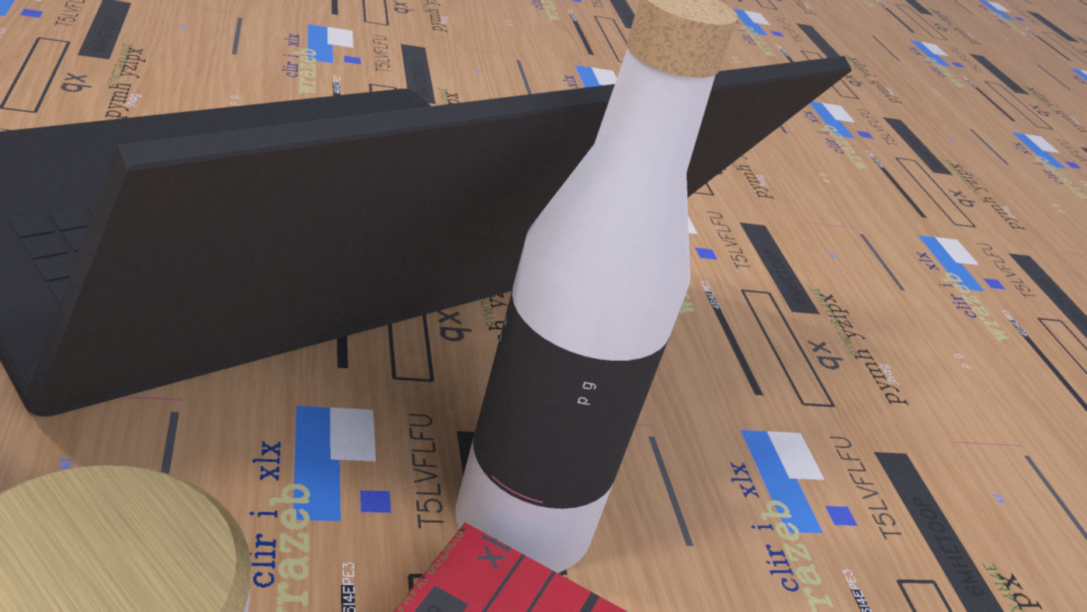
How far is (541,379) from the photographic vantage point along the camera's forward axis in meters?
0.362

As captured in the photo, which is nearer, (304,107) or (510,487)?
(510,487)

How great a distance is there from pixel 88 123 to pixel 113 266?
12.65 inches

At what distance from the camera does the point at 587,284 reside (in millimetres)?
337

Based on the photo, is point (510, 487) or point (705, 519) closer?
point (510, 487)

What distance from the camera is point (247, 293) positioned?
0.391 metres

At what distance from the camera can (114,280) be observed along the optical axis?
325mm

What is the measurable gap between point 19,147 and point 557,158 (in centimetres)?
33.2

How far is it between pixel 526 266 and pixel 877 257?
431mm

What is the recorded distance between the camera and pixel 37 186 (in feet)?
1.747

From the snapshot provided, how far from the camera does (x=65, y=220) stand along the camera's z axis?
20.20 inches

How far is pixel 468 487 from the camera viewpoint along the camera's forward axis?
1.363 feet

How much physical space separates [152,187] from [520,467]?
17.2cm

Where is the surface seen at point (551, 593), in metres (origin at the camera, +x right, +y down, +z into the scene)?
(0.003, 0.106, 0.378)

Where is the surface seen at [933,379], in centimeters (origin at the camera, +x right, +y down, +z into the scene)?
(23.0, 4.3, 60.4)

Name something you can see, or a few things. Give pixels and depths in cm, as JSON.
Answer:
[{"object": "laptop", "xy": [296, 221], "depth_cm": 34.4}]

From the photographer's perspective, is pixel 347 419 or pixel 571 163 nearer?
pixel 571 163

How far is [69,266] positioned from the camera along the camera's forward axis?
1.591 ft
